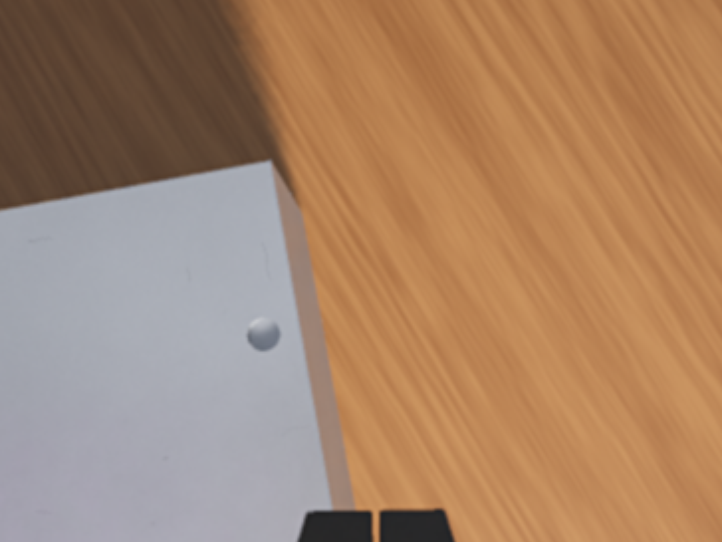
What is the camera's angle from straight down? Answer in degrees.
7 deg
